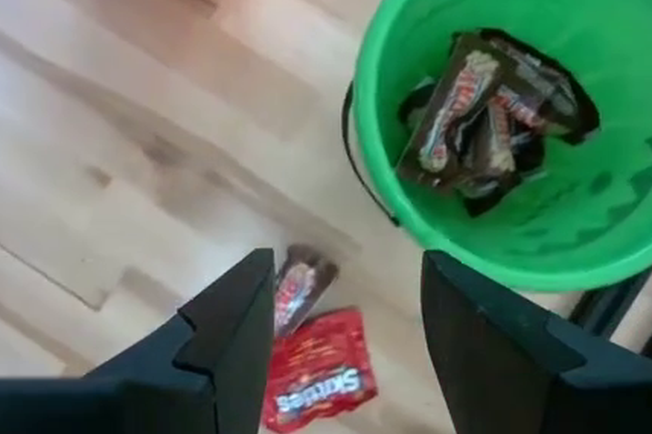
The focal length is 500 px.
<question>If this photo were cropped to just its right half, would most of the green basket at pixel x=651, y=75 survive the crop?</question>
<answer>Yes</answer>
<question>If the green basket at pixel x=651, y=75 were pushed a little toward the left edge of the frame, would it get farther from the centre?</question>
<answer>No</answer>
